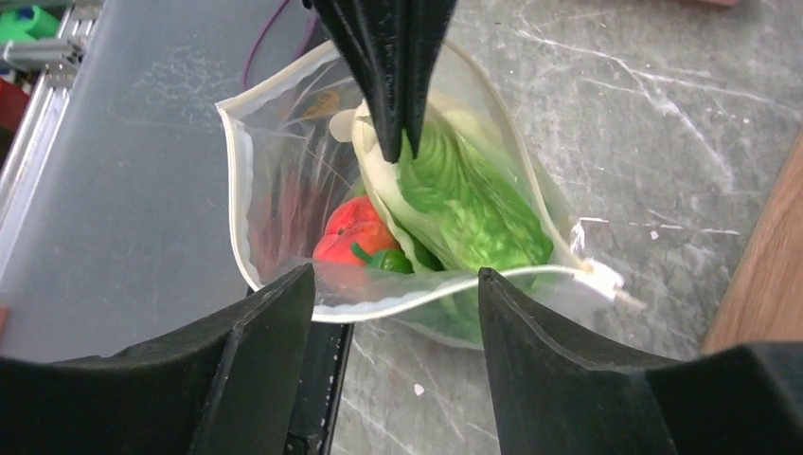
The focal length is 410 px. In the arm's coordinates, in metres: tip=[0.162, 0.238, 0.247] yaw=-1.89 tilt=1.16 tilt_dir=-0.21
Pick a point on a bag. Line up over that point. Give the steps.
Bag: at (430, 299)
Going straight down, the gripper lands at: (411, 286)
Offset right in the image ≈ 0.008 m
Offset up in the image ≈ -0.006 m
Image right, in the arm's axes = (cos(yaw), sin(yaw)) = (cos(-1.89), sin(-1.89)) = (-0.314, -0.949)
Image up, in the arm's axes = (-sin(yaw), cos(yaw)) = (0.949, -0.314)
Move = offset right × image right + offset up × image up = 0.008 × (-0.314, -0.949) + (-0.006) × (0.949, -0.314) = (-0.008, -0.006) m
Goal = tip + move = (0.162, 0.238) + (-0.008, -0.006) = (0.154, 0.232) m
Length of the move = √((-0.008)² + (-0.006)²) = 0.010 m
Already lined up (within 0.02 m)? 0.010 < 0.02, so yes
